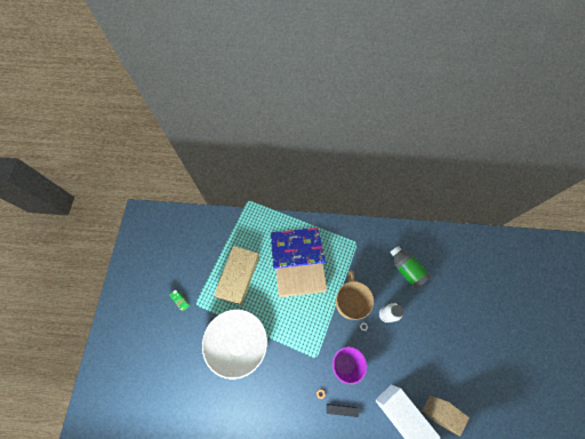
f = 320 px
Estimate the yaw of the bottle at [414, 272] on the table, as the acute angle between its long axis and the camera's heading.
36 deg

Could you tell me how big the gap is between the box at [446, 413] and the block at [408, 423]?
0.7in

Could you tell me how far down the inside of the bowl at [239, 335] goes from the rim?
2.3in

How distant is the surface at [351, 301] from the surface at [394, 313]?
5.4in

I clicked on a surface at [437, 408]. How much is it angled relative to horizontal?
90 deg

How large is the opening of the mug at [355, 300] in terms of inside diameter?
3.7in

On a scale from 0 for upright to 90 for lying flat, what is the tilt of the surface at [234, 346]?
89 deg

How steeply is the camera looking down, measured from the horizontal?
69 deg

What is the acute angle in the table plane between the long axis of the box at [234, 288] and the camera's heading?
17 deg

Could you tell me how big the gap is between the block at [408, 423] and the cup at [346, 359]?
2.8in

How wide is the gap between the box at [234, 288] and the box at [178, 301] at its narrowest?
3.1in

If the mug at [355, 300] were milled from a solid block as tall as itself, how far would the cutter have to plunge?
3.0in

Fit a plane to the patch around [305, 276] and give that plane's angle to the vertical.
90 deg

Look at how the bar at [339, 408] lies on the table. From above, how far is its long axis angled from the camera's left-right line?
6 deg

